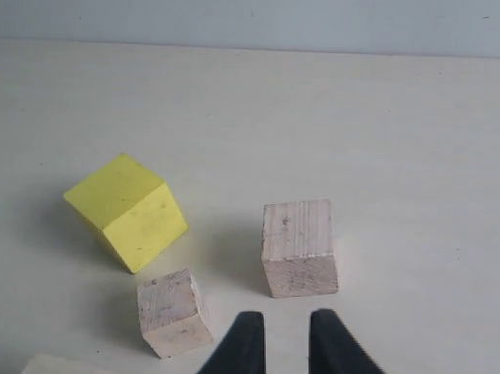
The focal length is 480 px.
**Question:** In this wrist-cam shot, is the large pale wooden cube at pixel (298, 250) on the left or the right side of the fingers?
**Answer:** To line up with the large pale wooden cube at pixel (298, 250), the gripper must shift right.

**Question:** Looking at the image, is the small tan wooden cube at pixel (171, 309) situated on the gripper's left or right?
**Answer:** The small tan wooden cube at pixel (171, 309) is positioned to the gripper's left.

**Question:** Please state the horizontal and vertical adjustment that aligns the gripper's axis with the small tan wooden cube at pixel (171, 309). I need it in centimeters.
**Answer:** The in-plane displacement from the gripper axis to the small tan wooden cube at pixel (171, 309) amounts to 7.3 cm to the left and 9.8 cm down.

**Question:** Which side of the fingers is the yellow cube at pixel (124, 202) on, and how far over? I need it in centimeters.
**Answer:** Laterally, the yellow cube at pixel (124, 202) lies away from the gripper tips by 11.8 cm to the left.

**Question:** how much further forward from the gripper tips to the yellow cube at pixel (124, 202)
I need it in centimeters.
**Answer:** The along-axis distance from the fingertips to the yellow cube at pixel (124, 202) works out to 24.6 cm.

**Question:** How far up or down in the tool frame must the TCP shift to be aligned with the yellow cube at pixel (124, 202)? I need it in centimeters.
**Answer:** The TCP, moving up or down in the gripper's frame to center on the yellow cube at pixel (124, 202), needs to go 4.6 cm down.

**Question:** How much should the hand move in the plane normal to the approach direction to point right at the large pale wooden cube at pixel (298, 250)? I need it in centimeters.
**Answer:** The in-plane displacement from the gripper axis to the large pale wooden cube at pixel (298, 250) amounts to 1.2 cm to the right and 6.1 cm down.

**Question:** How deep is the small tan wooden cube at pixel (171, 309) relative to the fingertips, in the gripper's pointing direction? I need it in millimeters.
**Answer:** The remaining forward travel before the fingers are even with the small tan wooden cube at pixel (171, 309) is 177 mm.

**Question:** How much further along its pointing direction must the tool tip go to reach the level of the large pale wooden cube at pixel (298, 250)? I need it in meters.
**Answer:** The forward distance from the fingertips along the tool axis to the large pale wooden cube at pixel (298, 250) is 0.189 m.

